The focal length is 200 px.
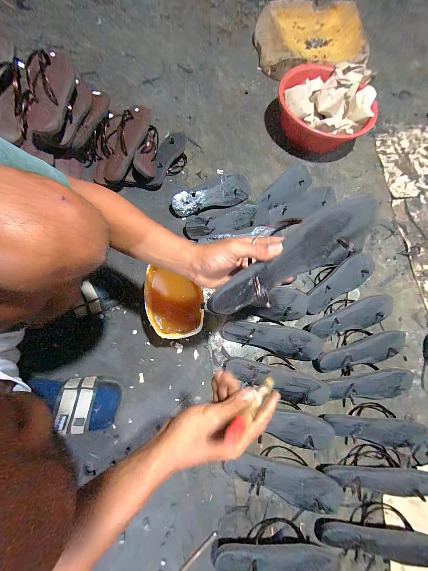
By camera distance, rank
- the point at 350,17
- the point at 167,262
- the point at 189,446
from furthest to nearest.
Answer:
the point at 350,17 > the point at 167,262 > the point at 189,446

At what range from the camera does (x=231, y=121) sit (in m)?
0.931

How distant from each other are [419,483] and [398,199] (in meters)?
0.821

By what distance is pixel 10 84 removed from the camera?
46.8 cm

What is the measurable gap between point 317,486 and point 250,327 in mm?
358

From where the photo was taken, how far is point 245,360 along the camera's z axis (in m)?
0.490

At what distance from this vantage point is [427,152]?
778mm

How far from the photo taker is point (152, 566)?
0.403m

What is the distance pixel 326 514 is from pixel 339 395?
24.4cm

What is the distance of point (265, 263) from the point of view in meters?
0.265

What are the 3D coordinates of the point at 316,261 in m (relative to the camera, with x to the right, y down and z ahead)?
(0.320, -0.075, 0.626)

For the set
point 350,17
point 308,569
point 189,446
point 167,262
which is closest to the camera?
point 189,446

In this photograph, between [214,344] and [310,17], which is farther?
[310,17]

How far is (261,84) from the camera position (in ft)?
3.004

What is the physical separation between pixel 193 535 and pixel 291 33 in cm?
176.8

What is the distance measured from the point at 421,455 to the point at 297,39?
1.590 m

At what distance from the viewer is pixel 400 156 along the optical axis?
775 mm

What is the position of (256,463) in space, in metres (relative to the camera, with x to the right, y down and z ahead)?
(0.092, 0.388, 0.437)

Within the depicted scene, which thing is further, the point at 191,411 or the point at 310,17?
the point at 310,17

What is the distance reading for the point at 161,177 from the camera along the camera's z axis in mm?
622

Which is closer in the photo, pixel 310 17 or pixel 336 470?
pixel 336 470

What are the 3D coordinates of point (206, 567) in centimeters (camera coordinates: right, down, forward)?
(-1.6, 56.5, 40.3)

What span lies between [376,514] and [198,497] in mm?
405
